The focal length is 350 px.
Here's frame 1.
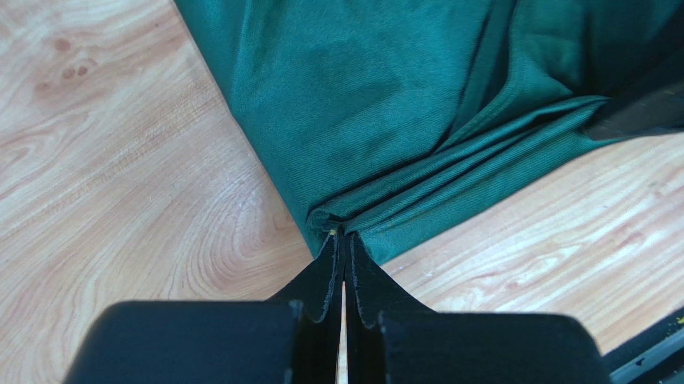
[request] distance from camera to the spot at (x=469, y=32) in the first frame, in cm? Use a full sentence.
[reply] The image puts the spot at (x=469, y=32) in the first frame at a depth of 15.8 cm.
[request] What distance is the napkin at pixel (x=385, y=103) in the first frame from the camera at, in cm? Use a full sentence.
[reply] The napkin at pixel (x=385, y=103) in the first frame lies at roughly 15.6 cm from the camera.
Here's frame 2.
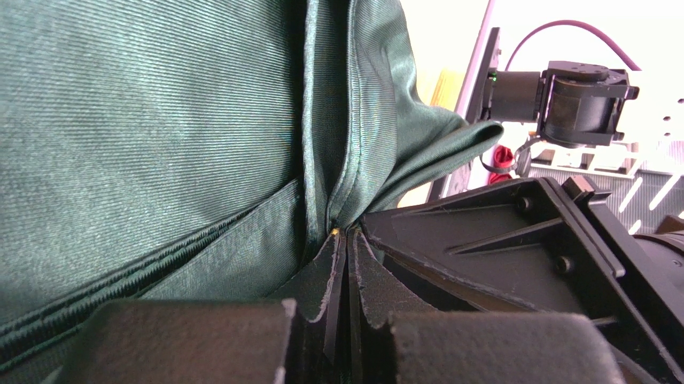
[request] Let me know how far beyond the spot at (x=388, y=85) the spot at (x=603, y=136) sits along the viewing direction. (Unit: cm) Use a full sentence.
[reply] The range offset of the spot at (x=603, y=136) beyond the spot at (x=388, y=85) is 20.5 cm.
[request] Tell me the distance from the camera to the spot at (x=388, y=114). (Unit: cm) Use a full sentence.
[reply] The estimated depth of the spot at (x=388, y=114) from the camera is 15.9 cm.
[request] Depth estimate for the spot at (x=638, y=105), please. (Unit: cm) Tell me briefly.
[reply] The depth of the spot at (x=638, y=105) is 34.5 cm.
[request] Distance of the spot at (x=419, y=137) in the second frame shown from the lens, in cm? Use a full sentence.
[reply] From where the picture was taken, the spot at (x=419, y=137) in the second frame shown is about 17.8 cm away.
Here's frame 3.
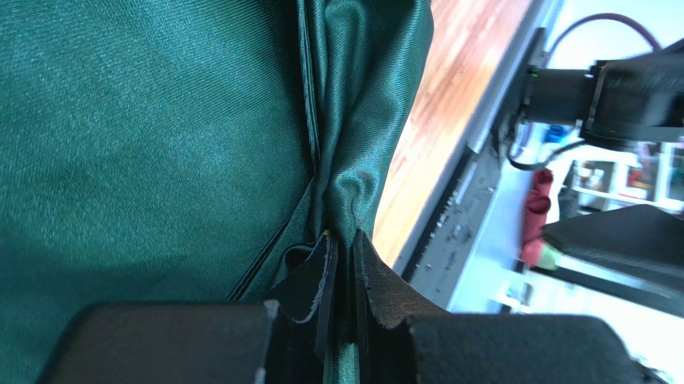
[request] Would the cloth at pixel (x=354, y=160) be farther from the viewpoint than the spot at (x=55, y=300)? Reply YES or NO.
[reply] YES
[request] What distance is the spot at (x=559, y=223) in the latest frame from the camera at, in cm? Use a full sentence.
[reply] The spot at (x=559, y=223) in the latest frame is at a depth of 14.3 cm.
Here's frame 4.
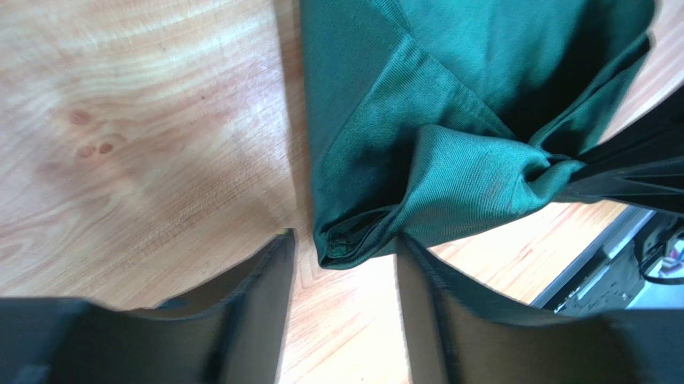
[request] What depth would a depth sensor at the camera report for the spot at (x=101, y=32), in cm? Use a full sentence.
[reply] Measured from the camera, the spot at (x=101, y=32) is 10.4 cm away.
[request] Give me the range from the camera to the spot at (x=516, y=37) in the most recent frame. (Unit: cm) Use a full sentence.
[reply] The spot at (x=516, y=37) in the most recent frame sits 19.0 cm from the camera.
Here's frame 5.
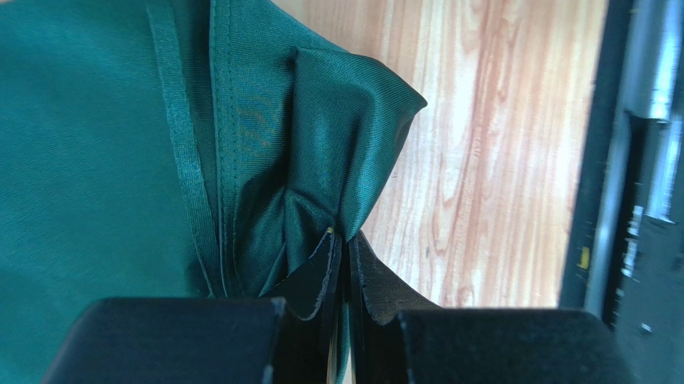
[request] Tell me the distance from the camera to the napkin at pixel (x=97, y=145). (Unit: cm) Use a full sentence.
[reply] By my estimate, the napkin at pixel (x=97, y=145) is 13.9 cm from the camera.
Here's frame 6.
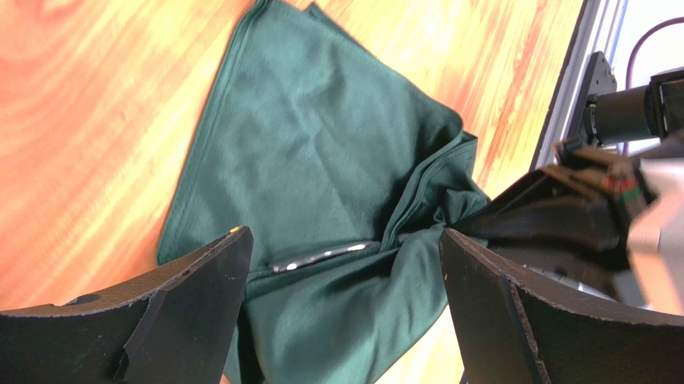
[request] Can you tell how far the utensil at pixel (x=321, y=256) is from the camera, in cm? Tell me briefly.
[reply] The utensil at pixel (x=321, y=256) sits 22.1 cm from the camera.
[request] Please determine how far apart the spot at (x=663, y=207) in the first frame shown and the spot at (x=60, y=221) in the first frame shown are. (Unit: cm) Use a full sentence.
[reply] From the spot at (x=663, y=207) in the first frame shown to the spot at (x=60, y=221) in the first frame shown it is 30.1 cm.
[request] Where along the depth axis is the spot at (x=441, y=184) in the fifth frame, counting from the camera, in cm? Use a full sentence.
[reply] Along the camera's viewing axis, the spot at (x=441, y=184) in the fifth frame is 17.2 cm out.
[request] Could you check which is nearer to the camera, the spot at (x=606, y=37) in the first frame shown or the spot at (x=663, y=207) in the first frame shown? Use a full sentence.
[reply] Between the spot at (x=606, y=37) in the first frame shown and the spot at (x=663, y=207) in the first frame shown, the one that comes first in depth is the spot at (x=606, y=37) in the first frame shown.
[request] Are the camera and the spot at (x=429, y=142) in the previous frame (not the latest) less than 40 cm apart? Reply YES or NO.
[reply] YES
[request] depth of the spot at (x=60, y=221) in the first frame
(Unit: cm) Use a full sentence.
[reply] Measured from the camera, the spot at (x=60, y=221) in the first frame is 15.1 cm away.
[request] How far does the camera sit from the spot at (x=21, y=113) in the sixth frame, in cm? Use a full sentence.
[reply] The spot at (x=21, y=113) in the sixth frame appears at a camera distance of 14.3 cm.
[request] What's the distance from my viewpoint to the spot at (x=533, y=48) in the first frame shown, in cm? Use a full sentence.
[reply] The distance between the lens and the spot at (x=533, y=48) in the first frame shown is 15.6 cm.
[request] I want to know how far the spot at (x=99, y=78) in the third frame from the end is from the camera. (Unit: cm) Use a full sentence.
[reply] The depth of the spot at (x=99, y=78) in the third frame from the end is 10.7 cm.
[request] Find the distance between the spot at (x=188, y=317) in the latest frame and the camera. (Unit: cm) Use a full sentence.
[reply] The distance from the camera to the spot at (x=188, y=317) in the latest frame comes out to 9.2 cm.
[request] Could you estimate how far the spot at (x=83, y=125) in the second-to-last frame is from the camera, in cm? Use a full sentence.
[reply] The camera is separated from the spot at (x=83, y=125) in the second-to-last frame by 13.7 cm.
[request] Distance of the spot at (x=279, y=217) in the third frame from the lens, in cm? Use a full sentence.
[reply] From where the picture was taken, the spot at (x=279, y=217) in the third frame is about 13.6 cm away.
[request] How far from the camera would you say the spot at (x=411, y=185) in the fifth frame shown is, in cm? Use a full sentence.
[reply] The spot at (x=411, y=185) in the fifth frame shown appears at a camera distance of 16.8 cm.
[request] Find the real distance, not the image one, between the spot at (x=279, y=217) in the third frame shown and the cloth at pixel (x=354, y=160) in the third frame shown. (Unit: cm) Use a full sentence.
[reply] Measured point to point, the spot at (x=279, y=217) in the third frame shown and the cloth at pixel (x=354, y=160) in the third frame shown are 3.7 cm apart.
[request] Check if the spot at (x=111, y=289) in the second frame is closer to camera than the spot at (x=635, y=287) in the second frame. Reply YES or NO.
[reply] YES
